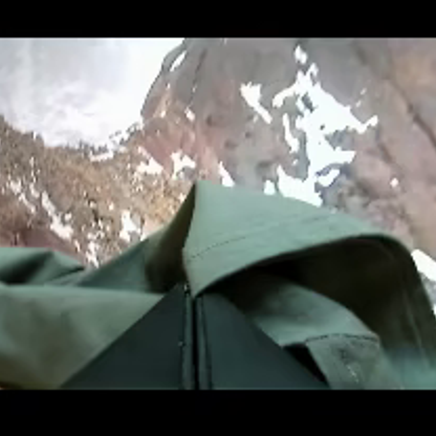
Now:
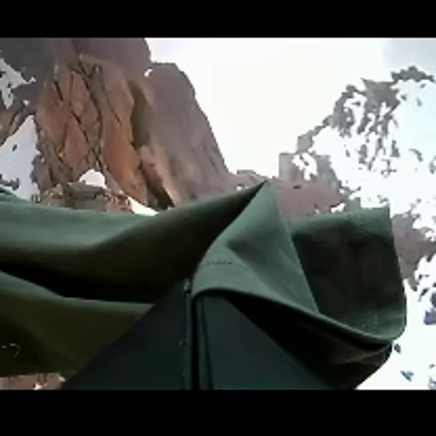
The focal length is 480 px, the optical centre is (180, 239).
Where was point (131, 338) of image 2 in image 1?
on the gripper
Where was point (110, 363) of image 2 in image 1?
on the gripper
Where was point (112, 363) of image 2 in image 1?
on the gripper
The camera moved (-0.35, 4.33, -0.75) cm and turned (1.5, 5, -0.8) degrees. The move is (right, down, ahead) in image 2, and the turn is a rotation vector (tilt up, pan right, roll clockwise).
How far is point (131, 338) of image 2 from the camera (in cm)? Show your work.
In image 1: it moves with the camera, so can't triangulate
Depth by eye ≈ 11.8 cm
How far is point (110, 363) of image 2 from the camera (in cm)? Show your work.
In image 1: it moves with the camera, so can't triangulate
Depth by eye ≈ 10.6 cm
